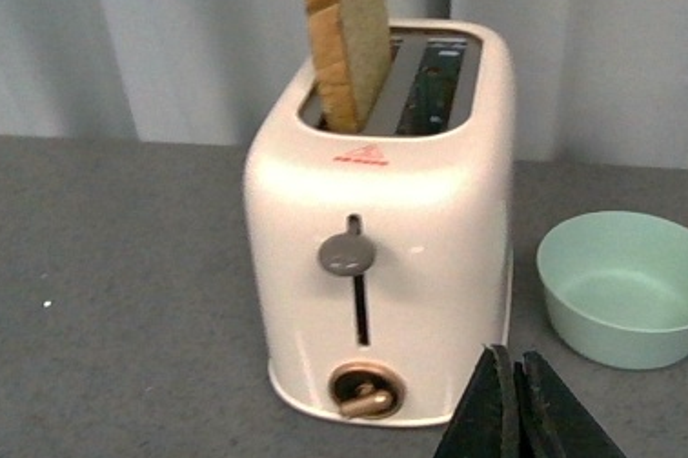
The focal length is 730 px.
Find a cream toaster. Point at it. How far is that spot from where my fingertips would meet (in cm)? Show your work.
Where the fingertips would meet: at (505, 375), depth ≈ 10.2 cm
Cream toaster: at (379, 233), depth ≈ 31.2 cm
Forward = object depth - fingertip depth = 31.2 - 10.2 = 21.0 cm
Right of the fingertips ≈ -3.5 cm
Down from the fingertips ≈ -1.7 cm
Distance = sqrt(forward^2 + right^2 + down^2) = sqrt(21.0^2 + (-3.5)^2 + (-1.7)^2) = 21.4 cm
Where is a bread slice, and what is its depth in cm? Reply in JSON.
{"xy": [346, 24], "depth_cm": 35.4}
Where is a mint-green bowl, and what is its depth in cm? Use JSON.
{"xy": [634, 288], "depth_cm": 50.6}
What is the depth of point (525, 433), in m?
0.082
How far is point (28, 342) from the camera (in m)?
0.459
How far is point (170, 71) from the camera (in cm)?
64.2
